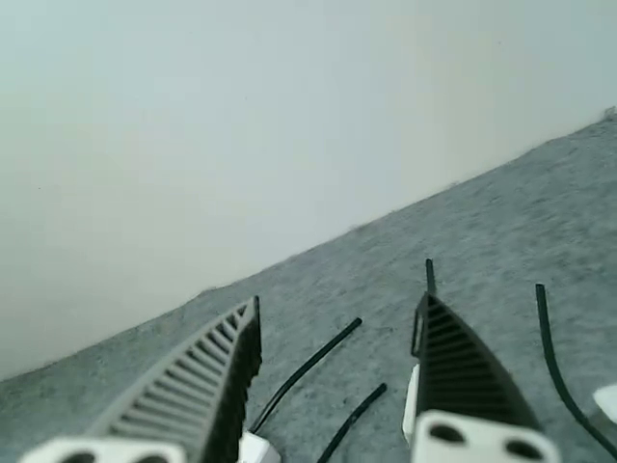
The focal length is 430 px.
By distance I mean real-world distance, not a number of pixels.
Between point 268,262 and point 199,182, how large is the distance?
0.12 m

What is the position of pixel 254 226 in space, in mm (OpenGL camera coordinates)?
(-57, 7, -481)

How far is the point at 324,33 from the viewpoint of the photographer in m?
0.41

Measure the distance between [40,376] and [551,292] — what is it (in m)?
0.52

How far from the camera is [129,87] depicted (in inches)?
15.98

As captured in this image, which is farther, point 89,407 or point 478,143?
point 478,143

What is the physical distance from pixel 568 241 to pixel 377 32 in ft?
0.84

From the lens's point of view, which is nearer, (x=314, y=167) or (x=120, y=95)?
(x=120, y=95)

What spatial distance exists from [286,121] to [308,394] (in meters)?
0.26

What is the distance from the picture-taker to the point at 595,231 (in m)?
0.34

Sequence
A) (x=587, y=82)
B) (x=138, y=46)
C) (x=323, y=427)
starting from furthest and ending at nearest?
(x=587, y=82) → (x=138, y=46) → (x=323, y=427)

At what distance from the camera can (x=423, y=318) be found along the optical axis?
11.4cm

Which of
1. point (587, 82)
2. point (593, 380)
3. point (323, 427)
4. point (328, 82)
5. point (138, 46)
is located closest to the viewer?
point (593, 380)

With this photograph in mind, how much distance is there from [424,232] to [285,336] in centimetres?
17.2

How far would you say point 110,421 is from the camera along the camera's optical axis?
0.08 meters

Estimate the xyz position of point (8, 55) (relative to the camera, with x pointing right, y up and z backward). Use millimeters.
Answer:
(-262, 155, -379)

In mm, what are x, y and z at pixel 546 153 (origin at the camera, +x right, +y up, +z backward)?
(261, 85, -475)

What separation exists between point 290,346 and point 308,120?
0.23m

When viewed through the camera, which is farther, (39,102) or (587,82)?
(587,82)

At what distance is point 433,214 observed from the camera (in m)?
0.46

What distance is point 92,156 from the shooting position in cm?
42.4

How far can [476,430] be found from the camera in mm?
76

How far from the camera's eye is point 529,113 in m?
0.48
